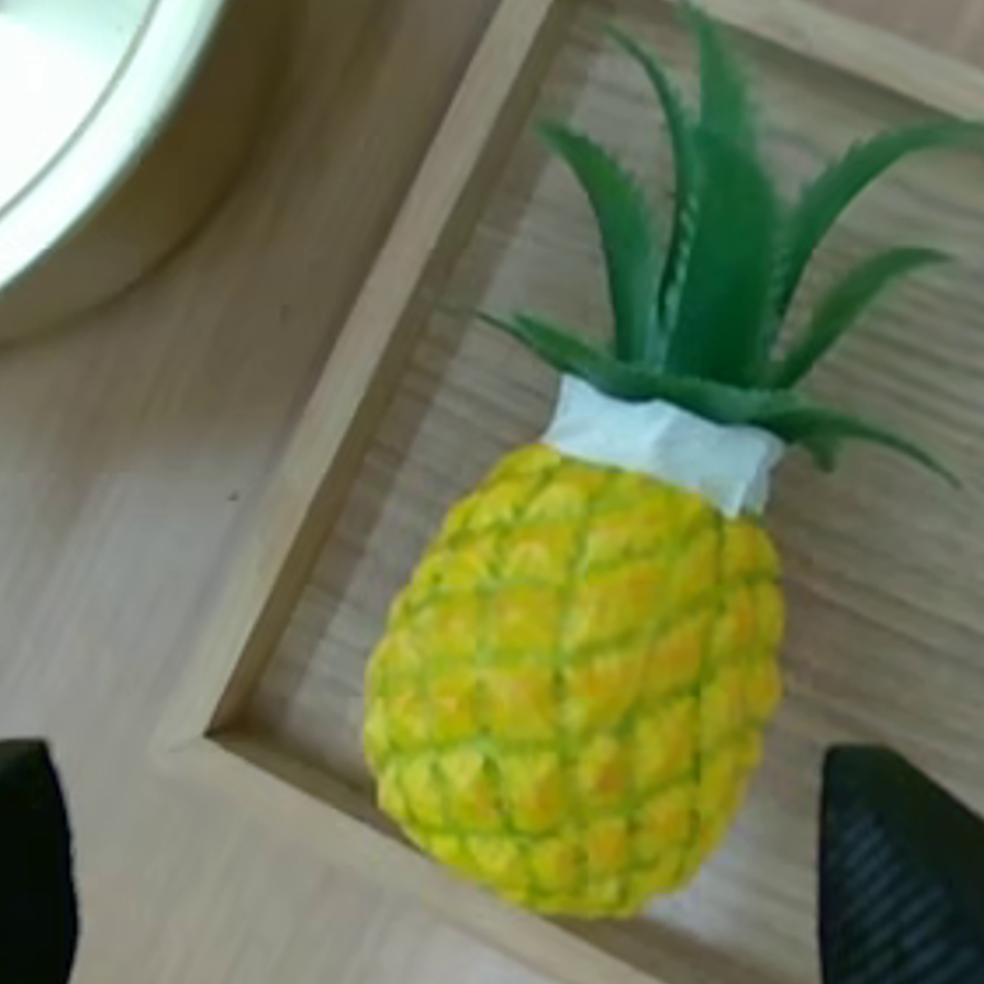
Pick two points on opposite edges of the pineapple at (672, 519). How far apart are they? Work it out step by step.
True span: about 10.2 cm
Edge pixels: (544, 913), (779, 194)
Apparent span = sqrt((779 - 544)^2 + (913 - 194)^2) = 756 px
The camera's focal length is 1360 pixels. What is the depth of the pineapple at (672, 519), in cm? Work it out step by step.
Distance = focal length * true span / apparent span = 1360 * 10.2 / 756 = 18.3 cm
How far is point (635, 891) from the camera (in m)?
0.18
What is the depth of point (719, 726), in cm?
18.3
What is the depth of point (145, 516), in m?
0.26
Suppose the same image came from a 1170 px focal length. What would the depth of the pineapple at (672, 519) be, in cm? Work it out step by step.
Distance = focal length * true span / apparent span = 1170 * 10.2 / 756 = 15.8 cm
